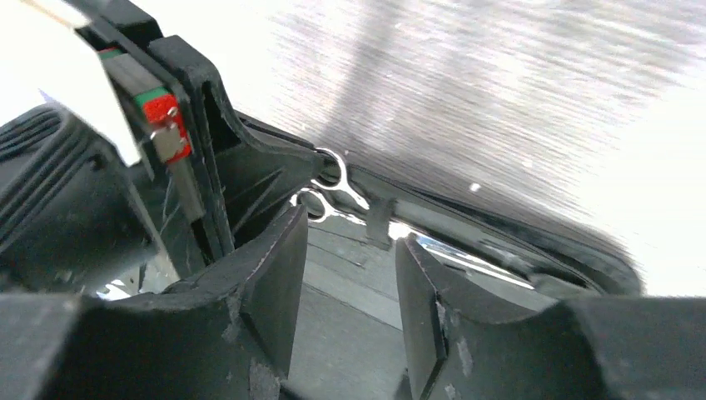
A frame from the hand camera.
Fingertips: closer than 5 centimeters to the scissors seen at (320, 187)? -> No.
